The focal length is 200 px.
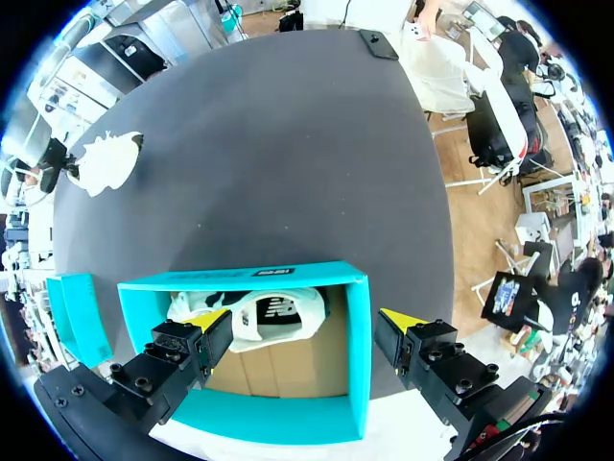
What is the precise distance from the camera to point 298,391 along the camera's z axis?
33.0 cm

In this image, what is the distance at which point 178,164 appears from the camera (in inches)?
14.18

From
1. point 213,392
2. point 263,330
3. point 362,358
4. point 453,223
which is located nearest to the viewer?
point 362,358

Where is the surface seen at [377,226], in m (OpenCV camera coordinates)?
(0.127, -0.016, 0.341)

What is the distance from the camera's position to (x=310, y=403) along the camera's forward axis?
309 millimetres

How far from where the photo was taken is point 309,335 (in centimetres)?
22.9

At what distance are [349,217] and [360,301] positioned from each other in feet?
0.536

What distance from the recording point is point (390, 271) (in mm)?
338

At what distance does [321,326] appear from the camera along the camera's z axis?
0.335m

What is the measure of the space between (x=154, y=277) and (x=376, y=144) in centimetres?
48.3

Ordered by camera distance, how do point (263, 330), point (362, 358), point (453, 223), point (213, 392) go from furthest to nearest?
point (453, 223), point (213, 392), point (263, 330), point (362, 358)

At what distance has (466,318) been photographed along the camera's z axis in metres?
1.066

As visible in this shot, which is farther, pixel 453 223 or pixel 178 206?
pixel 453 223

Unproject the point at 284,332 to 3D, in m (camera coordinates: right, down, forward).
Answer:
(-0.029, 0.138, 0.263)

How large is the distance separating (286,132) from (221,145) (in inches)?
5.30

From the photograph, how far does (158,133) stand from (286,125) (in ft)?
1.110

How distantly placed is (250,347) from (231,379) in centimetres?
20.2

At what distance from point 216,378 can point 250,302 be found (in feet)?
0.911

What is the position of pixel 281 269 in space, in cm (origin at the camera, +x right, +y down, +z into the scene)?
(-3.6, 5.2, 30.6)

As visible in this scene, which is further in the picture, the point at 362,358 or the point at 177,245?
the point at 177,245

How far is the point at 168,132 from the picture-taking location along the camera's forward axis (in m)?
0.365

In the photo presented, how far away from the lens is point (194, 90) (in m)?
0.366

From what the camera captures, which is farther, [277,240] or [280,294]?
[277,240]
